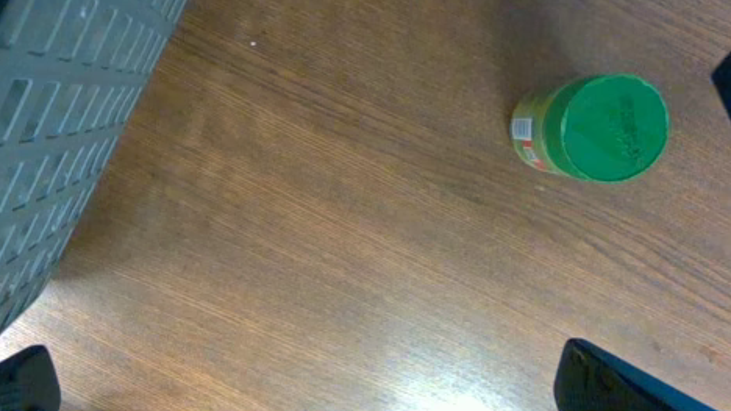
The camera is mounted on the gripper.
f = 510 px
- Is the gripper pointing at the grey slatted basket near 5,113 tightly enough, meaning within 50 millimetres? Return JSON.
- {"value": false}
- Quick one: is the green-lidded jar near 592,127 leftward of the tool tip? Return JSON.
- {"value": false}
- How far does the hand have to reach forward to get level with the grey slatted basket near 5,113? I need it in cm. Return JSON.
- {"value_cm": 10.6}
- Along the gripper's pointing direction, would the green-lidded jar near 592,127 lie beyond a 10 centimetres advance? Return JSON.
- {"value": true}
